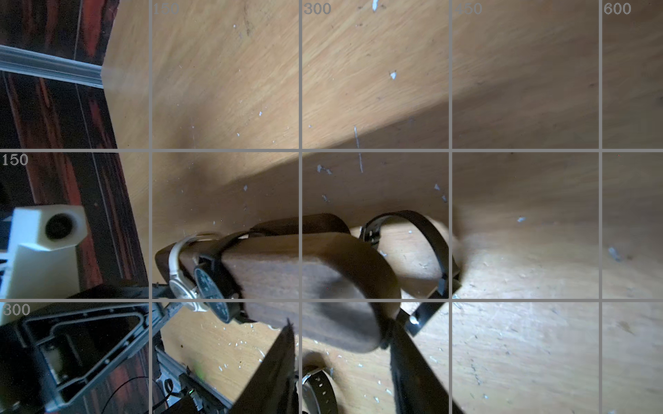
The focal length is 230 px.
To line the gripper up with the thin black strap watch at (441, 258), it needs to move 55 millimeters right.
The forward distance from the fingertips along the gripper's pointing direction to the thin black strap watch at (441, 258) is 36 millimeters.
